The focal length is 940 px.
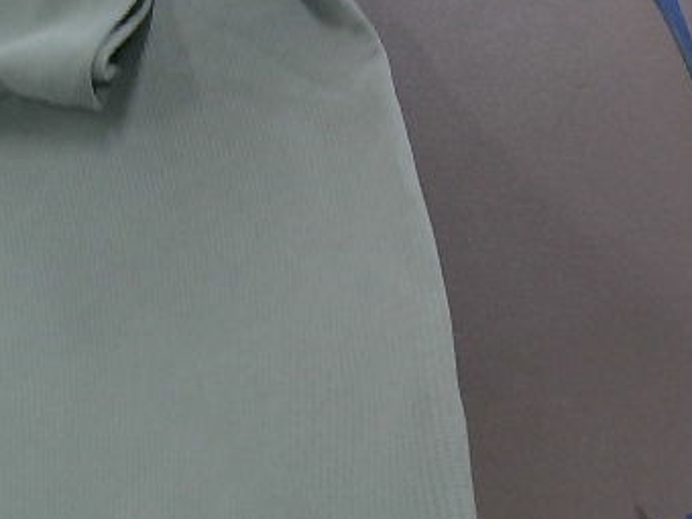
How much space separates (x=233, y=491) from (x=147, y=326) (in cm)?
6.9

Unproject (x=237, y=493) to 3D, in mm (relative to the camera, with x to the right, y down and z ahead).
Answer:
(-35, 76, 308)

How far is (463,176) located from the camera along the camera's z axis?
1.218 feet

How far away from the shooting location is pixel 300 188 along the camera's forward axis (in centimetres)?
36.0

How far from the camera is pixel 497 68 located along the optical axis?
0.381 meters

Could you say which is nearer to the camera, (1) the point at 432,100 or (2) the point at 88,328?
(2) the point at 88,328

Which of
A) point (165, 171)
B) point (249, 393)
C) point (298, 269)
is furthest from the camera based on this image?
point (165, 171)

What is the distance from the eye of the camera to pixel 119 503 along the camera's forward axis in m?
0.318

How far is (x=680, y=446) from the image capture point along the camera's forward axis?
13.07 inches

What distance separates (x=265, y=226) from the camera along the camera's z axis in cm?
35.3

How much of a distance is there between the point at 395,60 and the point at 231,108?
0.231 feet

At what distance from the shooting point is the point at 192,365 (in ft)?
1.085

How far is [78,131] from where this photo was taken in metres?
0.377

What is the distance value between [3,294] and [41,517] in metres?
0.084

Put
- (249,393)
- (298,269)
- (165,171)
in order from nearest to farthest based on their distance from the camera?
(249,393)
(298,269)
(165,171)

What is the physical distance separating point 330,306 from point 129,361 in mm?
73

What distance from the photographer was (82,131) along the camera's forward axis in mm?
377

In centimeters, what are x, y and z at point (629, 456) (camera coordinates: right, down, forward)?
(10.3, 7.2, 33.4)

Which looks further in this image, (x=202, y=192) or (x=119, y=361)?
(x=202, y=192)

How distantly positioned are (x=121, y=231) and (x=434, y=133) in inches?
4.99

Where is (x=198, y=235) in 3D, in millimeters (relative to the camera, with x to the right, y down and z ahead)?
(-54, -9, 353)
